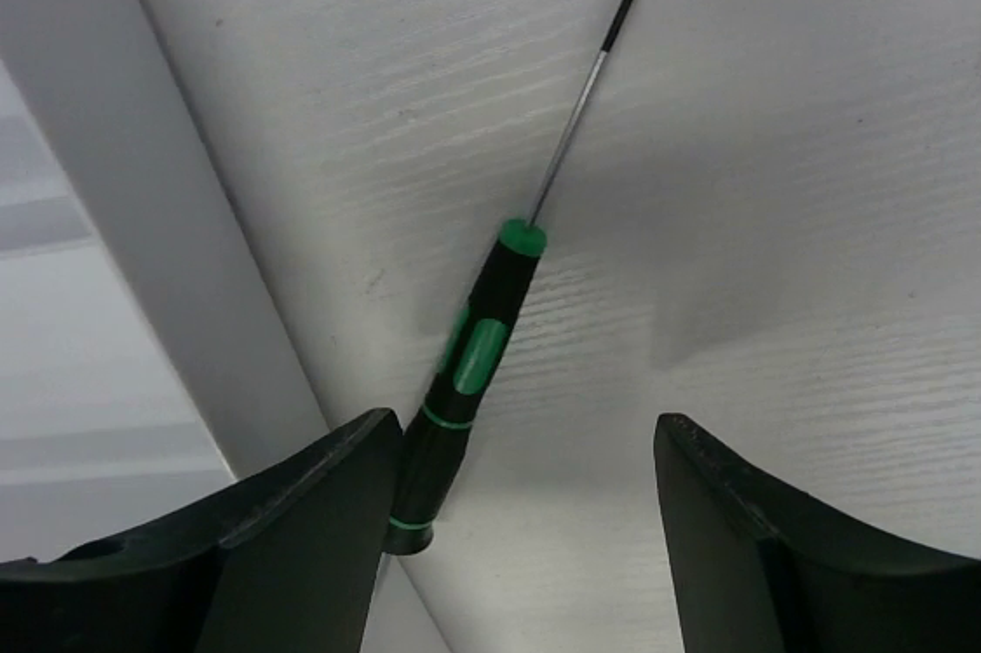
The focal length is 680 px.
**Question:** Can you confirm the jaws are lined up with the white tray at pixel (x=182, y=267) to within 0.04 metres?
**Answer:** nope

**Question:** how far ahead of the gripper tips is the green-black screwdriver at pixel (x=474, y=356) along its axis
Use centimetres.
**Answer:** 1.3

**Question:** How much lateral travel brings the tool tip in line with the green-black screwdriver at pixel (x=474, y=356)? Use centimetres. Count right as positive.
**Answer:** -1.1

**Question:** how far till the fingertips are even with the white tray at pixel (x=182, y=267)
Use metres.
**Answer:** 0.010

